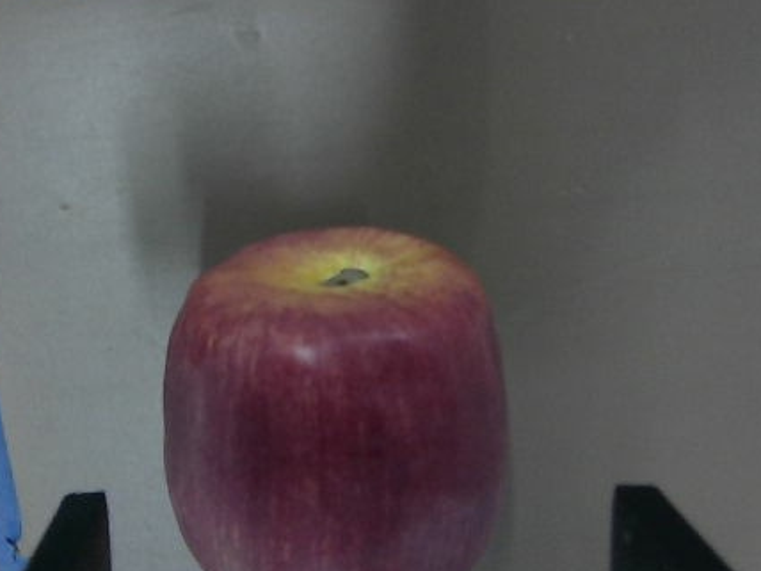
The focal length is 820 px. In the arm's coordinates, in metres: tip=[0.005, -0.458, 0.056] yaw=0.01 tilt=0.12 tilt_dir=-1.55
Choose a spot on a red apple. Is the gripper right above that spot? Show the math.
Red apple: at (333, 422)
Where the gripper would land: (355, 507)
Offset right in the image ≈ -0.005 m
Offset up in the image ≈ 0.023 m
Image right, in the arm's axes = (cos(yaw), sin(yaw)) = (cos(0.01), sin(0.01)) = (1.000, 0.010)
Image up, in the arm's axes = (-sin(yaw), cos(yaw)) = (-0.010, 1.000)
Move = offset right * image right + offset up * image up = -0.005 * (1.000, 0.010) + 0.023 * (-0.010, 1.000) = (-0.005, 0.023) m
New position = tip + move = (0.005, -0.458) + (-0.005, 0.023) = (0.000, -0.435) m
Distance to move = sqrt((-0.005)^2 + 0.023^2) = 0.024 m
Lined up (within 0.02 m)? 0.024 >= 0.02, so no
